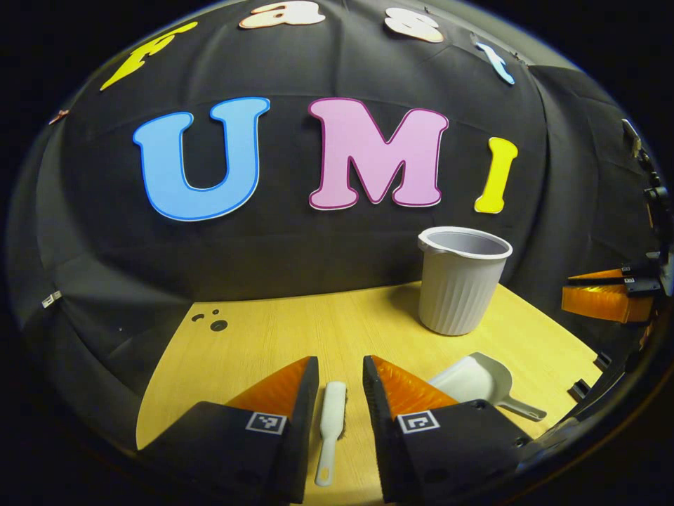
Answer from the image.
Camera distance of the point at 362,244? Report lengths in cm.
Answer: 61.6 centimetres.
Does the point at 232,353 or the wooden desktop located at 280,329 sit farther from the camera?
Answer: The wooden desktop located at 280,329.
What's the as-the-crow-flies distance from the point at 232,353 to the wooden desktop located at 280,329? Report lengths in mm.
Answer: 153 millimetres.
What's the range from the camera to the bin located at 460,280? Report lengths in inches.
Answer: 16.6 inches.
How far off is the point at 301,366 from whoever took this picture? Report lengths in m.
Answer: 0.131 metres.
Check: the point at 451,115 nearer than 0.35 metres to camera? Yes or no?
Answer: No.
